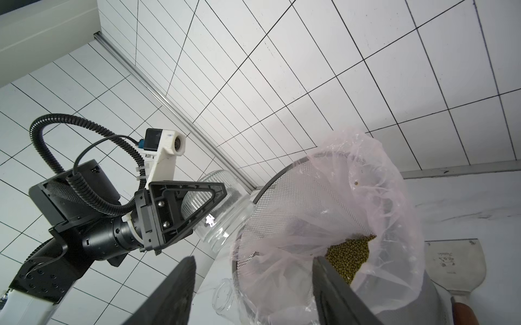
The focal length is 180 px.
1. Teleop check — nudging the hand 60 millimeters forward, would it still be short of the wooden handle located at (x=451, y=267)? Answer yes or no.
Yes.
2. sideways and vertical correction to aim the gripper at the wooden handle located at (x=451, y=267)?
Right by 335 millimeters; down by 200 millimeters.
